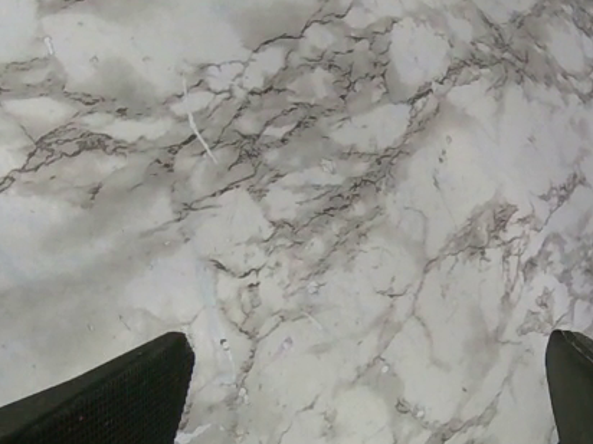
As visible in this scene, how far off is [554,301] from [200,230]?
352mm

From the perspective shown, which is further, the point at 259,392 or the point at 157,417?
the point at 259,392

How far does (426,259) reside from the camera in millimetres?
401

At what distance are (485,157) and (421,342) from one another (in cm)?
15.8

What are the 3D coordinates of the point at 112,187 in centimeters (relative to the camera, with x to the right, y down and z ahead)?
(-7.3, -1.3, 26.9)

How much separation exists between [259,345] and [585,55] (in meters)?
0.484

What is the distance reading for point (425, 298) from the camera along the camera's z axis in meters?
0.395

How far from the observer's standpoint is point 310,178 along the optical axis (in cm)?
34.1

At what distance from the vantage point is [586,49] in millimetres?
608

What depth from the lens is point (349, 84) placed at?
1.208 feet

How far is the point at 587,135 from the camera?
59.4 cm

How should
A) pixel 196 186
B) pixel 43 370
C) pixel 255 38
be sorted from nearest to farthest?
1. pixel 43 370
2. pixel 196 186
3. pixel 255 38

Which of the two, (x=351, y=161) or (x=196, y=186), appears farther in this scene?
(x=351, y=161)

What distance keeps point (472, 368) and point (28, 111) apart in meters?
0.317

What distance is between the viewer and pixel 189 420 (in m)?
0.278

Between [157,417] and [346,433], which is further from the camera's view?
[346,433]

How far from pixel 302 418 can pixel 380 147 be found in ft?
0.547

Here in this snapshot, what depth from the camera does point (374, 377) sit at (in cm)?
35.8

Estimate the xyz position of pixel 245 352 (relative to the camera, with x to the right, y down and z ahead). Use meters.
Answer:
(-0.023, 0.063, 0.301)

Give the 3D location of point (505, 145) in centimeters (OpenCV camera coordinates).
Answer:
(16.6, -6.1, 48.1)

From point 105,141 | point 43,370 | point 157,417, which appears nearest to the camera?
point 157,417

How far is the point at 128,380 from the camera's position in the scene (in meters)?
0.119

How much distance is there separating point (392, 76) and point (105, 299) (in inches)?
8.90
